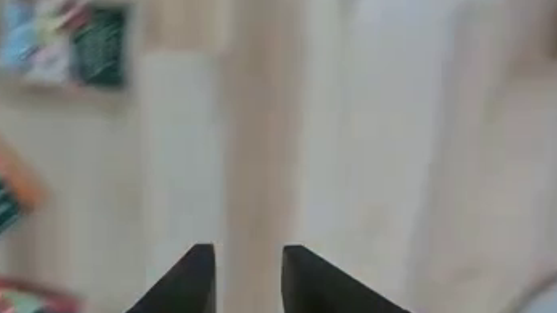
Taking depth into account, pixel (x=535, y=101) and pixel (x=427, y=40) are 0.065 m apart.
Pixel (x=273, y=103) has a depth from the camera of 0.278 m.
Along the camera's viewing axis, pixel (x=453, y=167) is 0.296 m out.
Pixel (x=135, y=138) and pixel (x=273, y=103) sit about 0.077 m from each other.
Pixel (x=427, y=40) lies at roughly 0.276 m from the camera.
